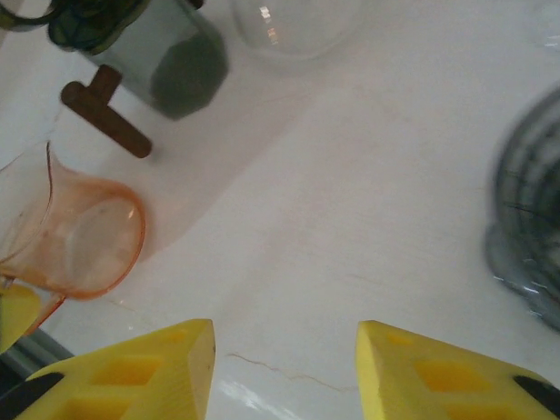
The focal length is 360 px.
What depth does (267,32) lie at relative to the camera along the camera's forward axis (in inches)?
12.03

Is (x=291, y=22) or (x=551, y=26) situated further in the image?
(x=291, y=22)

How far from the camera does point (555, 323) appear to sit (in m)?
0.175

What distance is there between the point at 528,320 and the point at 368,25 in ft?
0.730

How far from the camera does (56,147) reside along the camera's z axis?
0.387 m

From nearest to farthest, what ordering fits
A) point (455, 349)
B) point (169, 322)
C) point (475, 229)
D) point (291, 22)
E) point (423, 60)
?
point (455, 349), point (475, 229), point (423, 60), point (169, 322), point (291, 22)

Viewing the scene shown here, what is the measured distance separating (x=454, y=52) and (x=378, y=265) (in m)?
0.150

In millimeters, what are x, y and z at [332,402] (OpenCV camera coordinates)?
(31, 114, 210)

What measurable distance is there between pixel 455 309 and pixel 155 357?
0.177m

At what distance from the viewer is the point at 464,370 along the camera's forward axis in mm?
68

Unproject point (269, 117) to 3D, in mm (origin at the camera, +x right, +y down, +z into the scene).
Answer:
(-8, -73, 282)

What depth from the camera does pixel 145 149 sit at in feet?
0.976

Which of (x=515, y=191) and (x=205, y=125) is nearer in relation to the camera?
(x=515, y=191)

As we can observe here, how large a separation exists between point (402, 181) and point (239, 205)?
0.388 ft

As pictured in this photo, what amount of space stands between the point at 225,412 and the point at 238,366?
0.030 metres

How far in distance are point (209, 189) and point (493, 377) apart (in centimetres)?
24.8

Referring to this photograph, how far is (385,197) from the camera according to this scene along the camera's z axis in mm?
229

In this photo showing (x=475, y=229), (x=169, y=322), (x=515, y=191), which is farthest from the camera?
(x=169, y=322)

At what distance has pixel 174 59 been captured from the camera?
266 millimetres

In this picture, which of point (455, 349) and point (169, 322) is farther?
point (169, 322)

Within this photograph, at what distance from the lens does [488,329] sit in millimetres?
188

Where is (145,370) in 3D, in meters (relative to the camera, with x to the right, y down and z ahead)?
(-0.027, 0.032, 0.070)

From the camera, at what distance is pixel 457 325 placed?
0.638 feet
